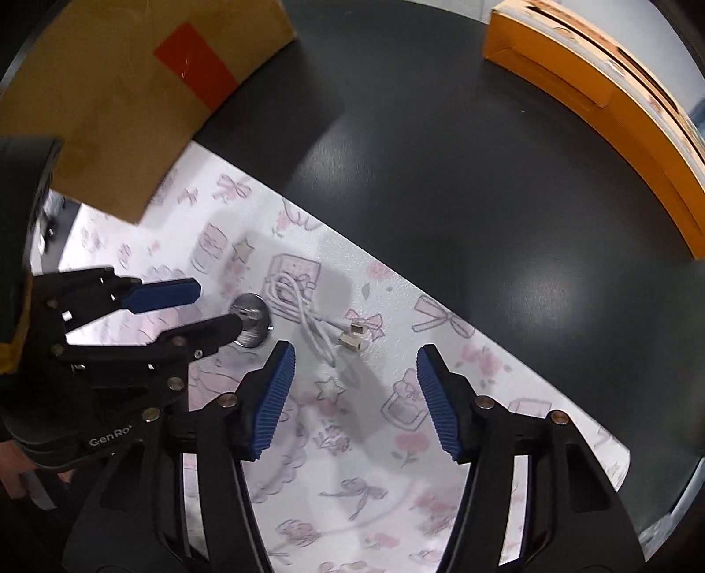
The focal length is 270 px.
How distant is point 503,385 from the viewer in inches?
5.68

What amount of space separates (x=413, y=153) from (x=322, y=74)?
0.13 meters

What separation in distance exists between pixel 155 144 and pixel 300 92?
14.9 cm

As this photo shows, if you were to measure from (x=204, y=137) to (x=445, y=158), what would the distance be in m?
0.23

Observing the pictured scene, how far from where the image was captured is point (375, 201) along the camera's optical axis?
17.6 centimetres

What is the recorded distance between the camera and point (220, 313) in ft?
0.61

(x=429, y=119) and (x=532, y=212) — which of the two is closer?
(x=532, y=212)

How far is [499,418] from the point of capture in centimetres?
6.5

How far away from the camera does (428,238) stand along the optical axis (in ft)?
0.55

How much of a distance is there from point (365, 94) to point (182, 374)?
0.23 meters

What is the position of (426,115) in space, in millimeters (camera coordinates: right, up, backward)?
(57, 128, -180)

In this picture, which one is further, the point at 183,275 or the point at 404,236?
the point at 183,275

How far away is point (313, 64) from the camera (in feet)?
0.69

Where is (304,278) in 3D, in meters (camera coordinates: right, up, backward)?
(-0.033, 0.001, -0.177)

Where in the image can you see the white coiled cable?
(309,318)

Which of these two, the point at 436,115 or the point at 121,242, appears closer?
the point at 436,115

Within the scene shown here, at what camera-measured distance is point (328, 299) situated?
0.564ft

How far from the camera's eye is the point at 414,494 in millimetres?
142
